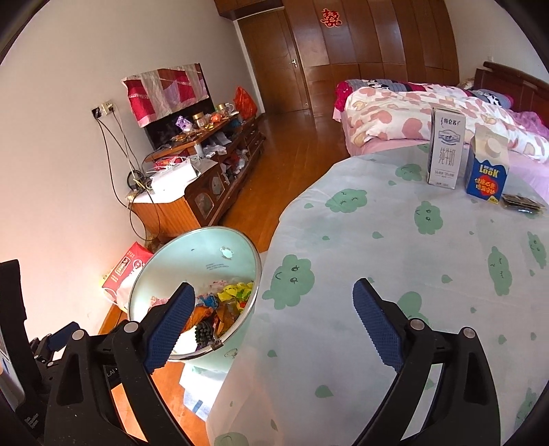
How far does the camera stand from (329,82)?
262.9cm

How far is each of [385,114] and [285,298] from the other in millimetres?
895

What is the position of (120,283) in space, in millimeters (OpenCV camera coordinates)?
(-749, 290, 828)

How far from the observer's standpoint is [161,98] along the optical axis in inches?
43.95

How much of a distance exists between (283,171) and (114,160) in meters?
1.32

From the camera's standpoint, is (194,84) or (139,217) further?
(194,84)

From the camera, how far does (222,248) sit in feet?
1.20

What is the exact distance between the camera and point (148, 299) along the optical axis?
0.981 feet

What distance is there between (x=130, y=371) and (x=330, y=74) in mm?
3523

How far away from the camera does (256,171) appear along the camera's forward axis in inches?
73.91

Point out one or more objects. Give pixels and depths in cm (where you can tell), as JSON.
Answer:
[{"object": "blue gable-top carton", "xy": [486, 172]}, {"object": "dark flat packet", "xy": [522, 206]}, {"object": "tall white milk carton", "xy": [446, 148], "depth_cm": 22.5}, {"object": "bin", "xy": [206, 254], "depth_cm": 37.5}]

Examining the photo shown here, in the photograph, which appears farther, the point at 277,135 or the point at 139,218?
the point at 277,135

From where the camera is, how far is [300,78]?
10.043 ft

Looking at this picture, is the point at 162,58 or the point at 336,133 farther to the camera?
the point at 336,133

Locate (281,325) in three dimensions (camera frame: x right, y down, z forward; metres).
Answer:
(0.009, 0.093, 0.180)

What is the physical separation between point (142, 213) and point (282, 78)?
3.39 metres

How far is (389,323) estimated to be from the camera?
7.0 centimetres

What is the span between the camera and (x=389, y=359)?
6.3 centimetres
